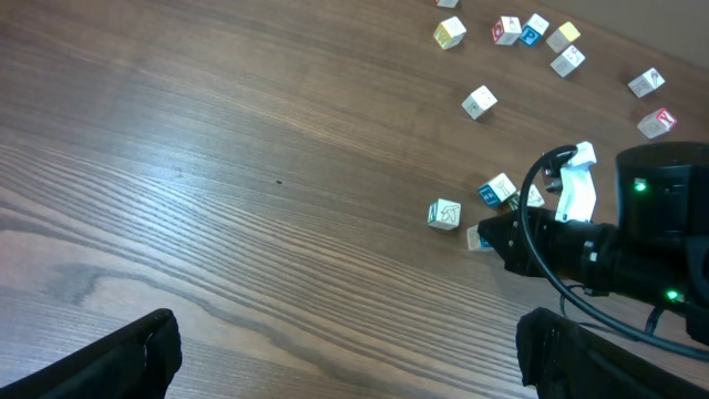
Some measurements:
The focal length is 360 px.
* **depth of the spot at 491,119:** 0.527 meters
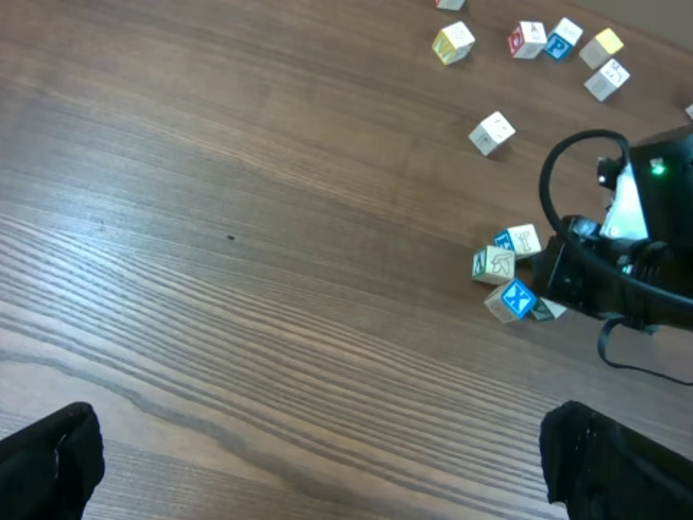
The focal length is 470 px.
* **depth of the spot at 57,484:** 0.079 meters
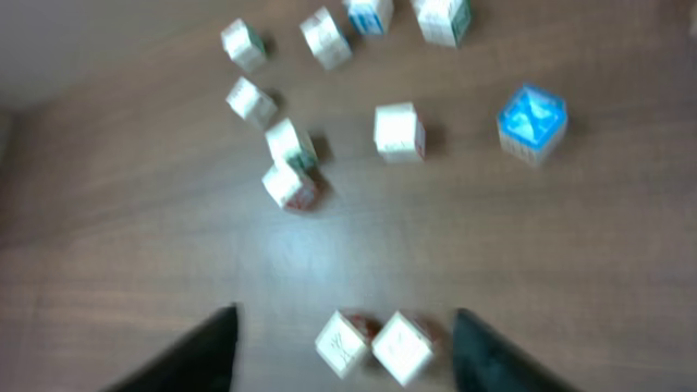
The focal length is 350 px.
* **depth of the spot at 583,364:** 0.208 meters
